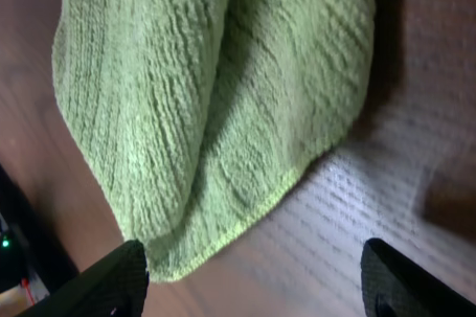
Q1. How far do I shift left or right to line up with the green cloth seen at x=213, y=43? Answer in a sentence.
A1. Laterally, the green cloth seen at x=213, y=43 lies away from the gripper tips by 0.5 in to the left.

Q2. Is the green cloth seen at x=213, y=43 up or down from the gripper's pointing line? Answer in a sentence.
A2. In the tool frame, the vertical direction toward the green cloth seen at x=213, y=43 is up.

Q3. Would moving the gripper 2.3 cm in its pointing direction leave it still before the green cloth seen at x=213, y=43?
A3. Yes

